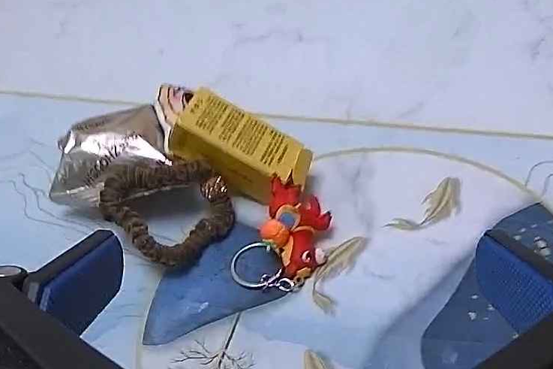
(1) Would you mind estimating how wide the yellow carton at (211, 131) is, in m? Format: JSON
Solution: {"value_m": 0.040}
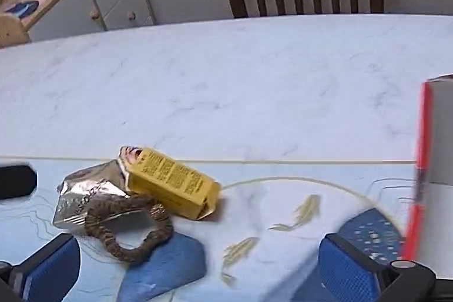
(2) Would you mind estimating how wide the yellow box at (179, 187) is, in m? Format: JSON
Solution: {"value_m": 0.038}
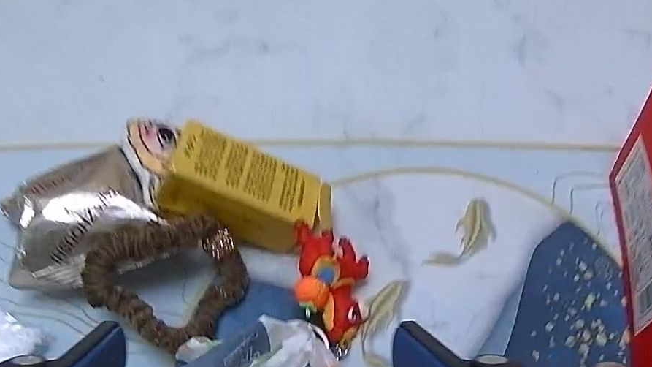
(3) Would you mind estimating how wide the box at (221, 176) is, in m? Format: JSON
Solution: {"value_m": 0.041}
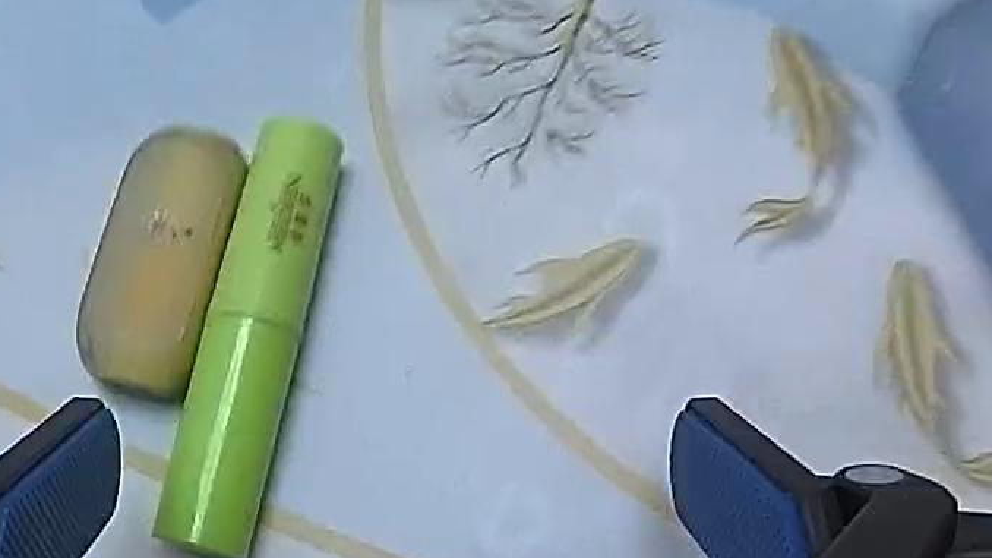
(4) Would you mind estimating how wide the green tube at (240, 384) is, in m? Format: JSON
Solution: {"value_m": 0.017}
